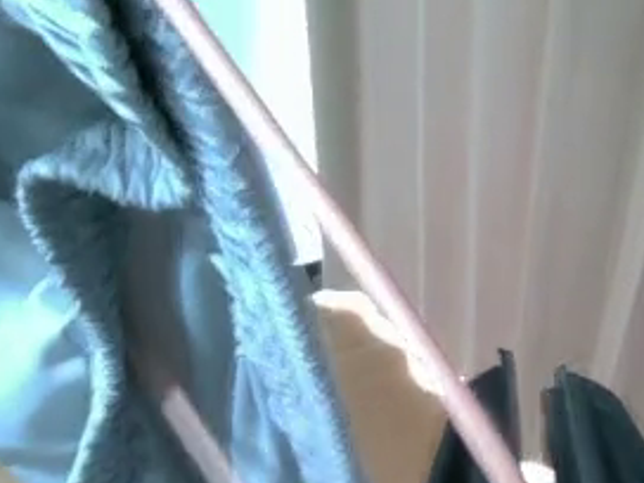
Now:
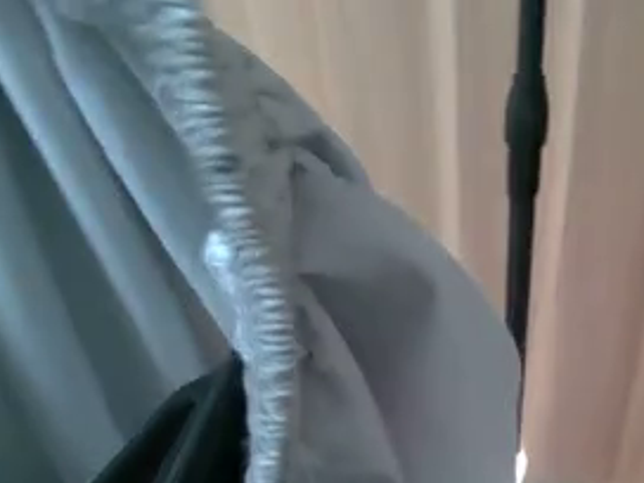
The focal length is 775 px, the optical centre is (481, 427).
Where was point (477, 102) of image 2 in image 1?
out of view
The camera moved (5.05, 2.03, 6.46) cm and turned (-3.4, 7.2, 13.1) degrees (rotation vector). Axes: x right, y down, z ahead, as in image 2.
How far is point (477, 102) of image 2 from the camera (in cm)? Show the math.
Match in image 1: out of view, so can't triangulate
Estimated depth ≈ 88.6 cm
